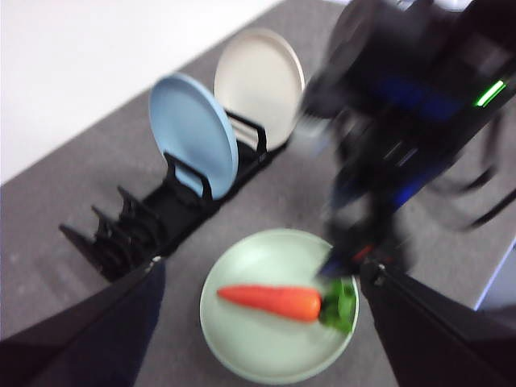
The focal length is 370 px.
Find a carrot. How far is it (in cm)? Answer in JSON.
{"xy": [296, 302], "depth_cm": 45.0}
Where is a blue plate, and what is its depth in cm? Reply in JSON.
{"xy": [190, 125], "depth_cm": 58.5}
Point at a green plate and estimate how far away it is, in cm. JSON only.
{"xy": [268, 348], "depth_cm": 44.7}
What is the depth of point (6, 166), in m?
0.729
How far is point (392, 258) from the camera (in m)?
0.306
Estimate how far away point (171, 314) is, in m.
0.501
